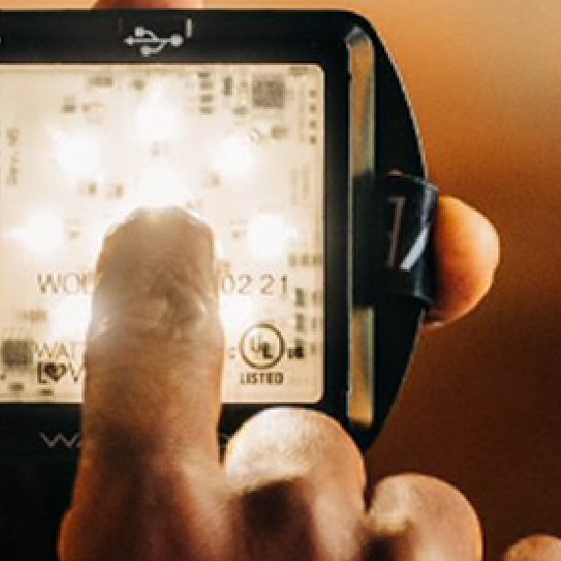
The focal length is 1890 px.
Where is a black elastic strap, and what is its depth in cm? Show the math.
Pixel: (410, 237)
Opposite edges: (407, 175), (414, 299)
Span in pixels = sqrt((414 - 407)**2 + (299 - 175)**2) = 124 px
Real span ~ 2.0 cm
Distance from the camera = focal length * real span / span in pixels = 1890 * 2.0 / 124 = 30.5 cm
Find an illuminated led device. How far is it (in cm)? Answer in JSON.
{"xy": [124, 150], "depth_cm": 30.7}
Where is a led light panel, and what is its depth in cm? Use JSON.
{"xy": [154, 163], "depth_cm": 30.7}
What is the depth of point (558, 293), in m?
0.402
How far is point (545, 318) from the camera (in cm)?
40.3
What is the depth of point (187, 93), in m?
0.307
